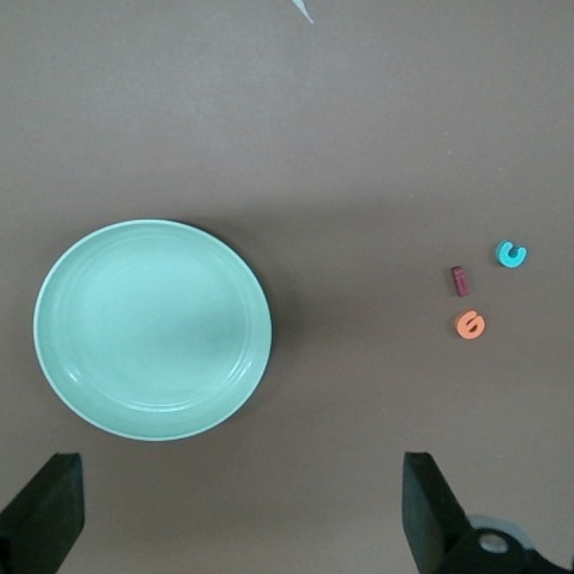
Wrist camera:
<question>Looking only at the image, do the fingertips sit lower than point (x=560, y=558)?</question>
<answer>No.</answer>
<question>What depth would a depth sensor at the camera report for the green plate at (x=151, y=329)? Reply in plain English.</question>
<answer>Maybe 47.6 centimeters.</answer>
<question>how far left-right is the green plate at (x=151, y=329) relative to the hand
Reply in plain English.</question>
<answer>Around 10.1 centimeters to the left.</answer>
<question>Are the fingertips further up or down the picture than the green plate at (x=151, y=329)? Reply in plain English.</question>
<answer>In the picture, the fingertips appear further down.</answer>
